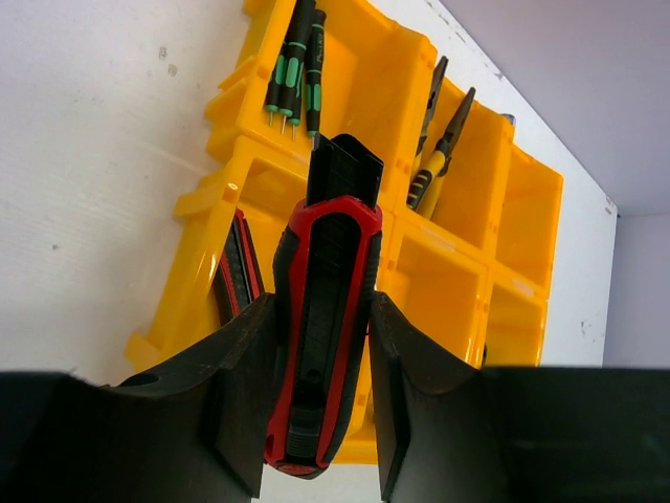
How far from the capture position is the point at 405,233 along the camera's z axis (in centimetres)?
28.2

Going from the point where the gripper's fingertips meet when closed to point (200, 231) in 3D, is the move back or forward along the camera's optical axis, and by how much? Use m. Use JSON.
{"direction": "forward", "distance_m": 0.059}

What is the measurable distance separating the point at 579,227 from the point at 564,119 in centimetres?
18.3

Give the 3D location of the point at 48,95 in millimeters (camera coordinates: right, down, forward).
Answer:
(-157, -88, 220)

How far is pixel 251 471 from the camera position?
0.327 ft

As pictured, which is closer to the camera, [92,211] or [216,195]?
[216,195]

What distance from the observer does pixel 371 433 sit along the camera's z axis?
1.041 ft

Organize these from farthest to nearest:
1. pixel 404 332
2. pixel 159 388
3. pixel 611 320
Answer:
pixel 611 320 → pixel 404 332 → pixel 159 388

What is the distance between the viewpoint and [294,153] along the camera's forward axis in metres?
0.227

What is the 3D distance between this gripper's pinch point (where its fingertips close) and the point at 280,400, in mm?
37

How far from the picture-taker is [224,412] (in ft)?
0.252

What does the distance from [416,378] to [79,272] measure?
222 millimetres

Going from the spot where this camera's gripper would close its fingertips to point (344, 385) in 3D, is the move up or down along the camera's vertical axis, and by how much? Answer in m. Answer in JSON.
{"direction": "down", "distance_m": 0.025}

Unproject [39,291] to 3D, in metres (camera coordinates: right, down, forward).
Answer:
(-0.159, 0.018, 0.215)

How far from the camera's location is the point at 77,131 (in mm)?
228

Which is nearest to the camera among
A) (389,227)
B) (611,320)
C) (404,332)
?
(404,332)

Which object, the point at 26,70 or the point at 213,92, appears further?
the point at 213,92

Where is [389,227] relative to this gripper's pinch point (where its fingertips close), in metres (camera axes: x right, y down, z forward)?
(0.041, -0.036, 0.123)

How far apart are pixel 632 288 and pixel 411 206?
64.9cm

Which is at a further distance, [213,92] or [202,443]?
[213,92]

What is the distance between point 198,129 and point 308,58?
104 mm

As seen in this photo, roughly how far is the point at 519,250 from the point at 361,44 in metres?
0.268

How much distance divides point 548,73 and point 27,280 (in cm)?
57.2

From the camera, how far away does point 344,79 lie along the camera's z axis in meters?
0.348

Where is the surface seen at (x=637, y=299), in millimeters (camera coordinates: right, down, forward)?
(554, 78, 748)

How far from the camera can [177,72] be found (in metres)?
0.264

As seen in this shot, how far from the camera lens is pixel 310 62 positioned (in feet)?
1.017
